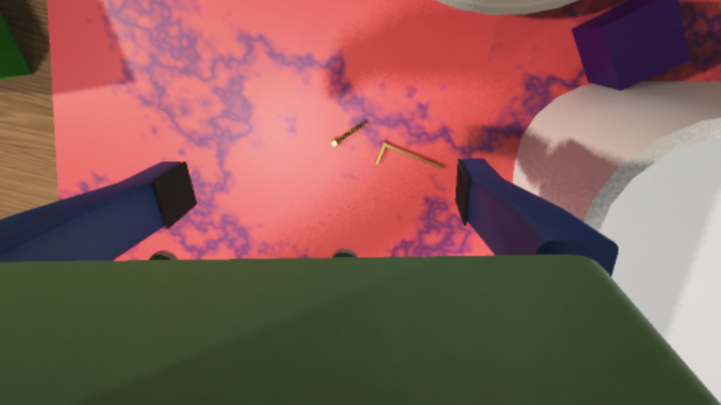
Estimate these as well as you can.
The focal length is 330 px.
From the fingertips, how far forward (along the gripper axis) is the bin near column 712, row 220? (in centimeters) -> Around 7.3cm forward.
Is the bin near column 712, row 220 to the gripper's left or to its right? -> Looks like right.
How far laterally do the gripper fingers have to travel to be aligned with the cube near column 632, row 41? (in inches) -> Something like 5.4in right.
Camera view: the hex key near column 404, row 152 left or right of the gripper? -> Easy: right.
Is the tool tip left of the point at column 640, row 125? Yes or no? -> Yes
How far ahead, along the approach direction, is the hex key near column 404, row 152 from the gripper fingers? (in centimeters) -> Around 8.4cm forward.
